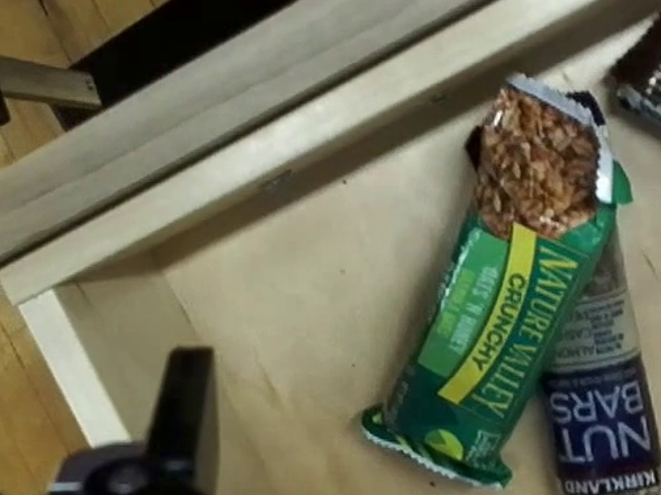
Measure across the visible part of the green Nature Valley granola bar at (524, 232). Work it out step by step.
Physical size ≈ 13.7 cm
Edges: (428, 468), (582, 93)
Size in pixels = √((582 - 428)² + (468 - 93)²) = 405 px
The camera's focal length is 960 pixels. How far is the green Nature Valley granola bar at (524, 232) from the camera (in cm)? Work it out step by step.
Depth = focal length × physical size / size in pixels = 960 × 13.7 / 405 = 32.5 cm
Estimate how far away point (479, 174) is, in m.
0.307
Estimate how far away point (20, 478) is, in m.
1.173
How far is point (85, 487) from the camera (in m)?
0.113
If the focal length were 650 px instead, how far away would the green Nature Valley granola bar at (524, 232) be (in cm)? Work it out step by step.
Depth = focal length × physical size / size in pixels = 650 × 13.7 / 405 = 22.0 cm
